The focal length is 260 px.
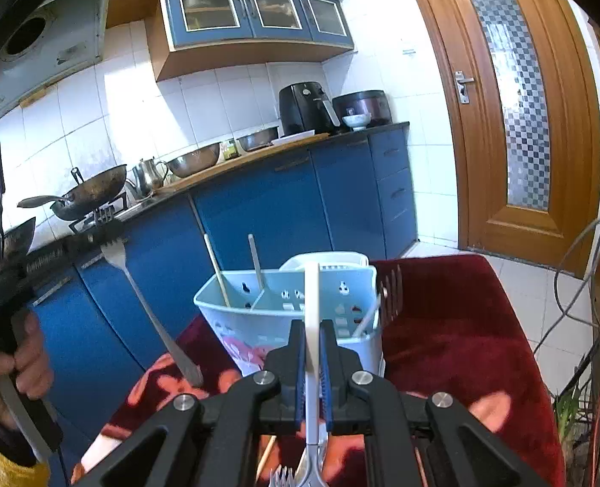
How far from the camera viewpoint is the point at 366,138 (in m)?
1.13

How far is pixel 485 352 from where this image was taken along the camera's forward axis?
243mm

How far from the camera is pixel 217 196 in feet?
2.42

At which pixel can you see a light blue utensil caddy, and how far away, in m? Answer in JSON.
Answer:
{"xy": [267, 328], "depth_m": 0.231}

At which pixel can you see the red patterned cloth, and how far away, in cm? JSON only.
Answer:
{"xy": [458, 328], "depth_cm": 29.5}

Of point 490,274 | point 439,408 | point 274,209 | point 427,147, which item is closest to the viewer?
point 439,408

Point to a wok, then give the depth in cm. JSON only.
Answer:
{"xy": [92, 192], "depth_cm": 60.2}

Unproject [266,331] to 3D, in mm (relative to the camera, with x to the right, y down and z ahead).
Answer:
(-32, 83, 234)

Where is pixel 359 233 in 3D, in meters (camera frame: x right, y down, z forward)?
(0.280, -0.049, 1.205)

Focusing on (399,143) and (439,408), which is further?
(399,143)

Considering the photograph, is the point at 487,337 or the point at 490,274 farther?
the point at 490,274

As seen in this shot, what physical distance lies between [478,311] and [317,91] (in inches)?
46.42

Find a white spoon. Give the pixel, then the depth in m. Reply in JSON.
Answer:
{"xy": [311, 290], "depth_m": 0.127}

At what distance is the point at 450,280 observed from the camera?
39.2 cm

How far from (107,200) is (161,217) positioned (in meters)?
0.29

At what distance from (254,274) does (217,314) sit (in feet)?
0.21

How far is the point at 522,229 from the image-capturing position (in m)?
1.04

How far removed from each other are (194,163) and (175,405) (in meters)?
0.87

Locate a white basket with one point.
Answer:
[330, 260]

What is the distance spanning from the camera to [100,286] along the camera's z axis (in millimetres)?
540

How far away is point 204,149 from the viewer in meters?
0.80

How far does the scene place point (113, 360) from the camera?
56.6cm
